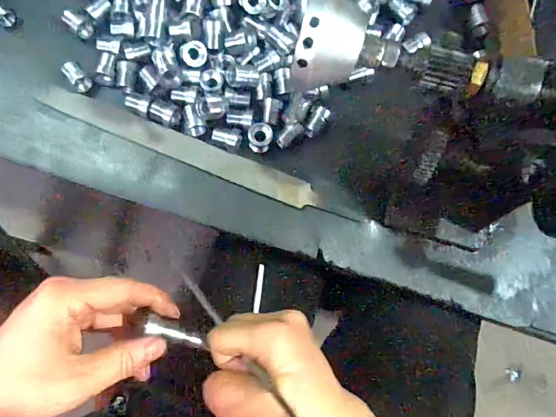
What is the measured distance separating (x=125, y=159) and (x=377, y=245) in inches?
9.15

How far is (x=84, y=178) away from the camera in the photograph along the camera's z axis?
370 millimetres

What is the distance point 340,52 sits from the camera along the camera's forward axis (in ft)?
0.704

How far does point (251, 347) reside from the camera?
0.859 ft

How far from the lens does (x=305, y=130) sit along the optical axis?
0.376 m

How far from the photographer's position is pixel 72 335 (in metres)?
0.230

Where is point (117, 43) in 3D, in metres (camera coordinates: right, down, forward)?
(-0.144, -0.149, 0.378)

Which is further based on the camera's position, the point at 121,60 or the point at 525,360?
the point at 525,360

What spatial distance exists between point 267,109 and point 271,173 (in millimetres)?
56

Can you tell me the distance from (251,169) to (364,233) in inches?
4.38

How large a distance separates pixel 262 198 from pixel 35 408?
225 mm

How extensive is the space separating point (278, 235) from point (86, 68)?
0.755 feet

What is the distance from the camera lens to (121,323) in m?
0.277

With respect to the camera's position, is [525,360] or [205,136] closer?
[205,136]

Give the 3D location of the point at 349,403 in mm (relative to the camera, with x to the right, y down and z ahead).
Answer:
(47, 130, 291)

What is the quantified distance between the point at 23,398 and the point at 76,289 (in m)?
0.059

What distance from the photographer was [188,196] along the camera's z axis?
0.377 meters

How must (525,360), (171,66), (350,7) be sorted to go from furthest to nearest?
(525,360), (171,66), (350,7)

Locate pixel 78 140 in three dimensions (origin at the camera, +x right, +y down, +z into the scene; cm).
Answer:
(-17.8, -6.1, 37.2)

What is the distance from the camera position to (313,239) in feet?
1.193

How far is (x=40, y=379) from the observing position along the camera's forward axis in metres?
0.216

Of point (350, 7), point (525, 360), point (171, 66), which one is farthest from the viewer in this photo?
point (525, 360)
